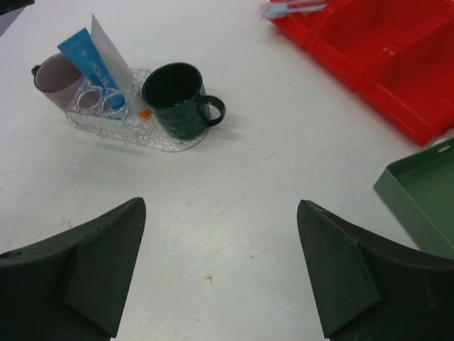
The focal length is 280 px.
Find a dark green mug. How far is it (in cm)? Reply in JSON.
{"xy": [172, 90], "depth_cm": 44.6}
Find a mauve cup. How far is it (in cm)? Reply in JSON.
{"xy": [59, 78], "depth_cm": 48.7}
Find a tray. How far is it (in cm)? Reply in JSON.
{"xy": [415, 186], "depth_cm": 36.3}
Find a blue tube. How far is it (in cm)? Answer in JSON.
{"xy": [78, 47], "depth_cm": 37.6}
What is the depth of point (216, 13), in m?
0.592
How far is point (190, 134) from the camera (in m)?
0.435
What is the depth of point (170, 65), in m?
0.413
